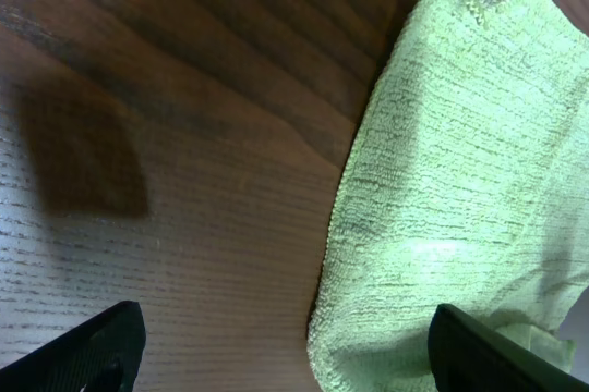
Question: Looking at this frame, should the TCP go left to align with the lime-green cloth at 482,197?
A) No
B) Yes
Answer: A)

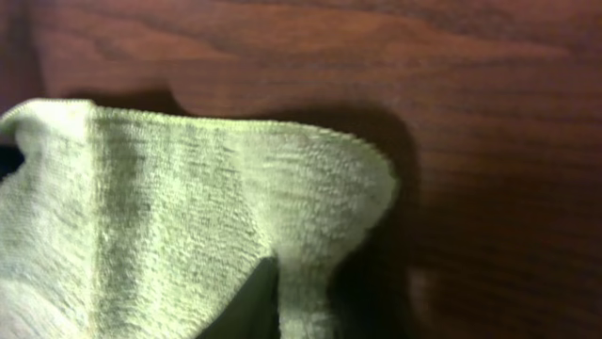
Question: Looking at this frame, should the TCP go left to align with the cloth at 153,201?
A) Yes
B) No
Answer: A)

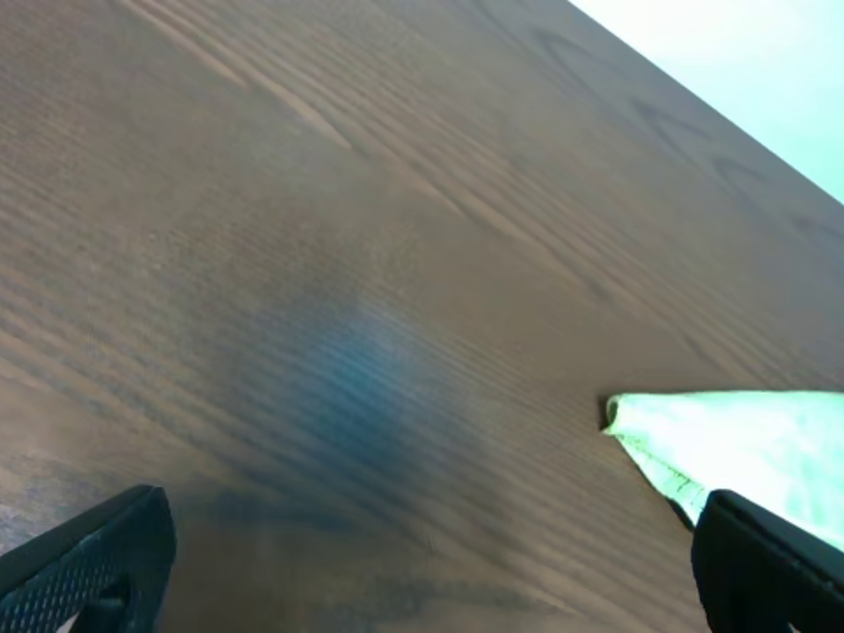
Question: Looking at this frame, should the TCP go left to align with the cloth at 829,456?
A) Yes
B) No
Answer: B)

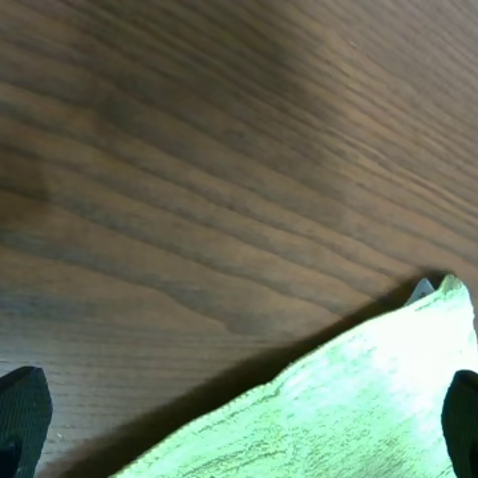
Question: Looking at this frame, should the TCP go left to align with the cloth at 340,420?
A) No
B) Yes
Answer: A)

